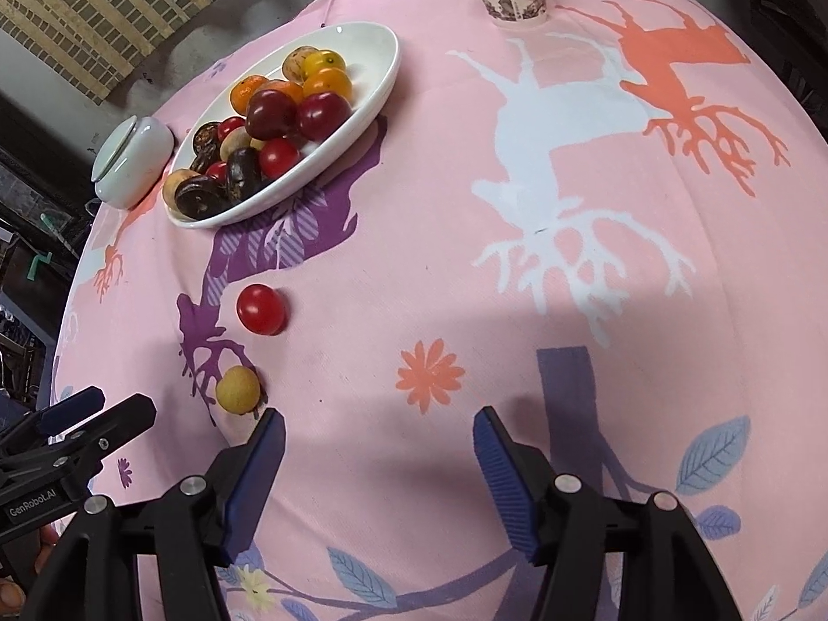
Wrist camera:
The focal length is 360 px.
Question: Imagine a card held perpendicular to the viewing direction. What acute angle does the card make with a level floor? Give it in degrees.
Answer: 27°

